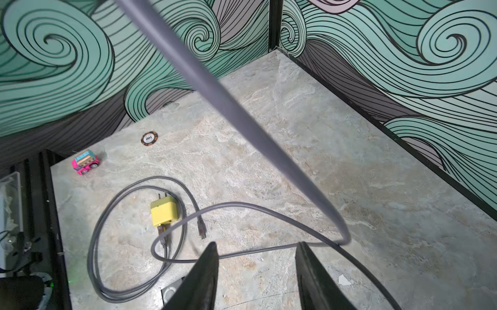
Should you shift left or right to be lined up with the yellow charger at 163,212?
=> Left.
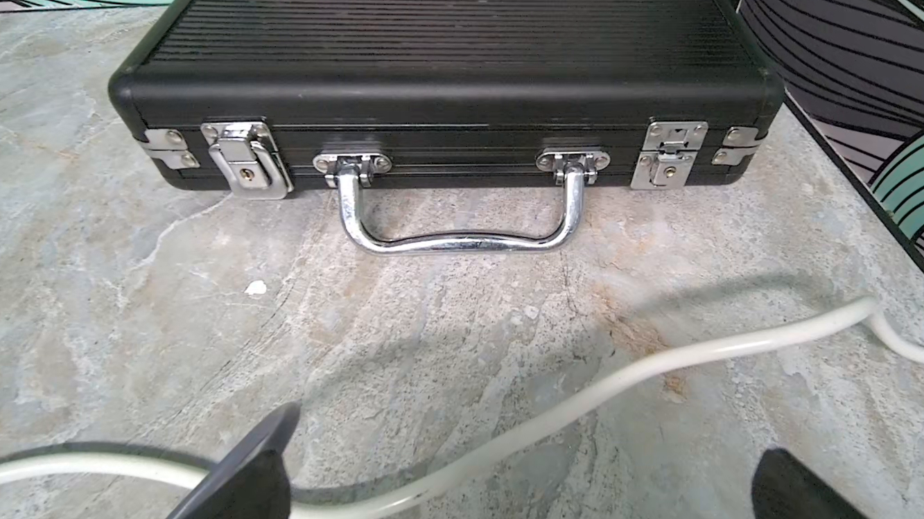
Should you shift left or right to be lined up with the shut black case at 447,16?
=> Left.
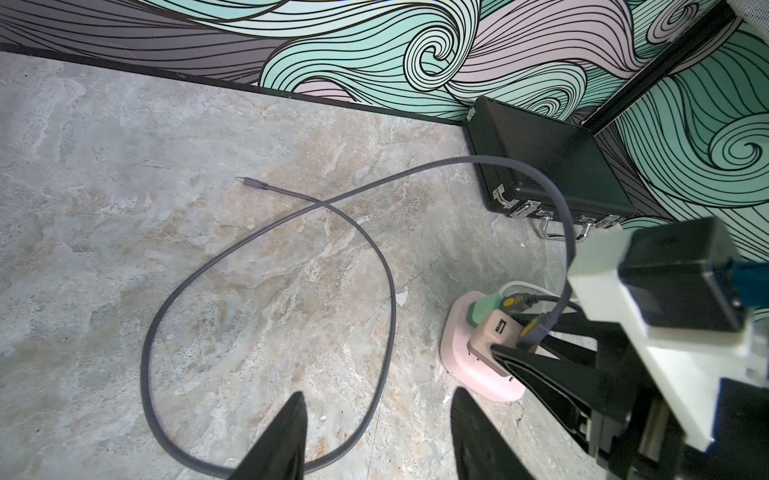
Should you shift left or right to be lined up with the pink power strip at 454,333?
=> Right.
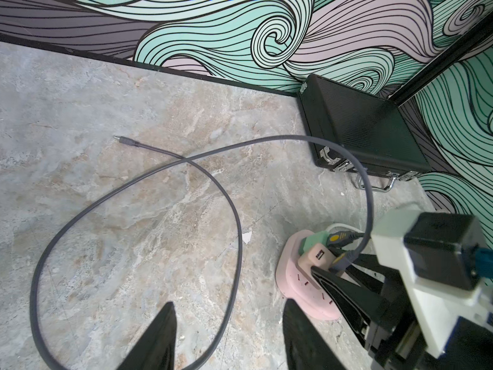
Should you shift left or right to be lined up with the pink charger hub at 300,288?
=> Right.
